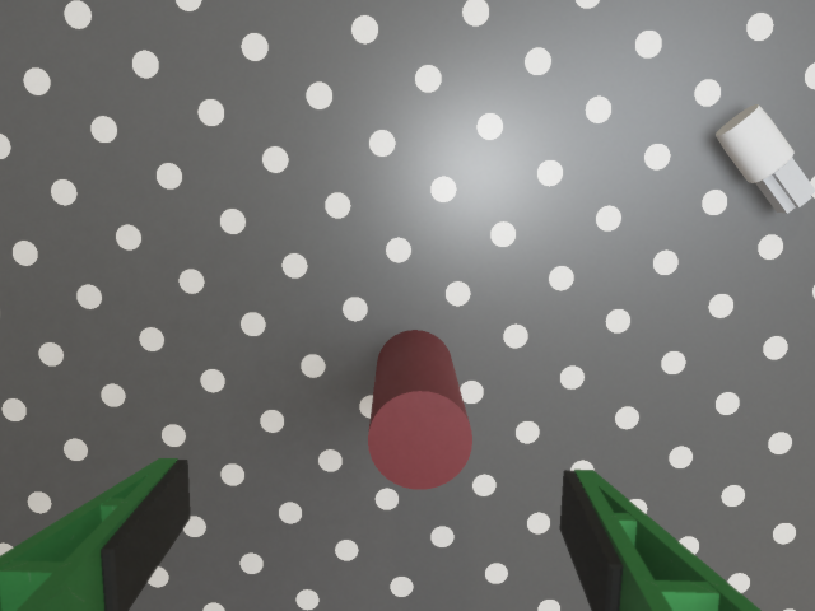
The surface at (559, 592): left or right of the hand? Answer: Right.
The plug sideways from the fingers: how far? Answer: Right: 12 centimeters.
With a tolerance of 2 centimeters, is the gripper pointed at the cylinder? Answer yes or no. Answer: Yes.
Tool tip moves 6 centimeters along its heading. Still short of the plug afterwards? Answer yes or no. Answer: Yes.
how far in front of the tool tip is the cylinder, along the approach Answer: Approx. 5 centimeters.
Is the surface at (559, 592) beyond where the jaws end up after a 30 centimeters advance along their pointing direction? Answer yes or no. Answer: No.
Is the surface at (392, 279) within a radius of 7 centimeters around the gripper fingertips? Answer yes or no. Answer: No.
